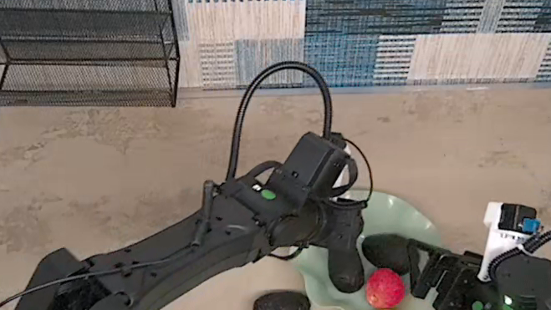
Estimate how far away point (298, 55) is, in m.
1.22
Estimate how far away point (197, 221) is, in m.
0.60
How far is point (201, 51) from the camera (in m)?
1.19
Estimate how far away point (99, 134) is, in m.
1.18
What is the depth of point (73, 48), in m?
1.19
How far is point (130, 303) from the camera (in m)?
0.50
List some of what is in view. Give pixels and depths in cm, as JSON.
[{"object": "black wire mesh shelf rack", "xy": [47, 11], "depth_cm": 112.3}]
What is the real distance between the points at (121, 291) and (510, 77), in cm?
100.7
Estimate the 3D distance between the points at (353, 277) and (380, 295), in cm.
4.6
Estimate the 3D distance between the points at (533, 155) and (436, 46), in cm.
26.9
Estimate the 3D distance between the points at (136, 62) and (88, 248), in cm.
39.5
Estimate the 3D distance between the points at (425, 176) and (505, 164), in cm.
15.6
